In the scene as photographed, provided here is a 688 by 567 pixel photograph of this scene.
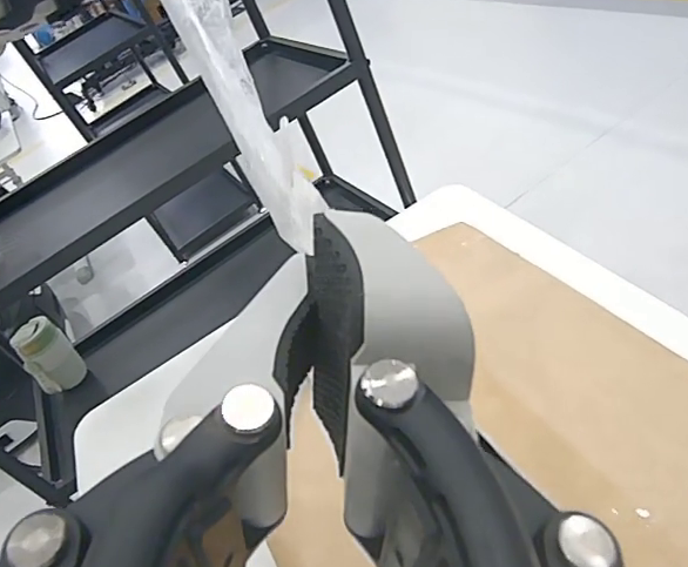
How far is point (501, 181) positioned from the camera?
1.669 m

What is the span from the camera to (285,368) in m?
0.103

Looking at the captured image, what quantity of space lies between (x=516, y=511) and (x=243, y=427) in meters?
0.039

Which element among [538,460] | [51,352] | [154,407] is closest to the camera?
[538,460]

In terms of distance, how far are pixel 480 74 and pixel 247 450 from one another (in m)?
2.327

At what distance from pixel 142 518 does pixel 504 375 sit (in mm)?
263

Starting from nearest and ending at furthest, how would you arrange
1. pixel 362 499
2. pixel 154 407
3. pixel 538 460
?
1. pixel 362 499
2. pixel 538 460
3. pixel 154 407

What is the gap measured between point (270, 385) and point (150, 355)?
102.7 cm

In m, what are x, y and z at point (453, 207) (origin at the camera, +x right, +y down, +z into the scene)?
(0.132, -0.082, 0.708)

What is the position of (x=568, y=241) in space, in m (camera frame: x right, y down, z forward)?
(0.553, -0.081, 1.420)

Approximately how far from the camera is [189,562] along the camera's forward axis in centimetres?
7.9

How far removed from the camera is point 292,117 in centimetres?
80.8

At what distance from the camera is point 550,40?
86.42 inches

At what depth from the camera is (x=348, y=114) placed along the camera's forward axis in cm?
226.1

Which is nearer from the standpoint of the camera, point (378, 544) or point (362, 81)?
point (378, 544)

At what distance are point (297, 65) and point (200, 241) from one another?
3.289 ft

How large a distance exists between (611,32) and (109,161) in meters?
1.971

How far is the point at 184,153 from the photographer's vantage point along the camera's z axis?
2.629 feet

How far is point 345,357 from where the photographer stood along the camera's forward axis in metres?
0.109

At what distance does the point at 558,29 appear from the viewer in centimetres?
223.6

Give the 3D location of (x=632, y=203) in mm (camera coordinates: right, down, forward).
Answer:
(725, -179, 1428)

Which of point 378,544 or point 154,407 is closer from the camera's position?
point 378,544

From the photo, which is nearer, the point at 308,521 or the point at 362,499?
the point at 362,499
